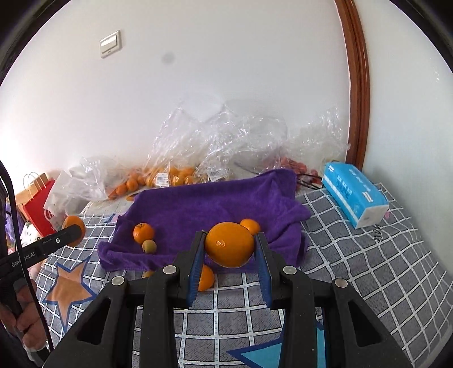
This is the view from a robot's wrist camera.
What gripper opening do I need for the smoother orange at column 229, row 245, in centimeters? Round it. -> The smoother orange at column 229, row 245: about 3 cm.
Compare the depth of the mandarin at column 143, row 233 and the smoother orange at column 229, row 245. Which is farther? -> The mandarin sits farther back.
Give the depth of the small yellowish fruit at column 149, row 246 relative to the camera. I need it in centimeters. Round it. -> Roughly 27 cm.
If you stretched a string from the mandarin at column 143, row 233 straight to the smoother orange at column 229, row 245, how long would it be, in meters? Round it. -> That's roughly 0.25 m.
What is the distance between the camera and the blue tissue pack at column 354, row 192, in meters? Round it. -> Depth: 0.26 m.
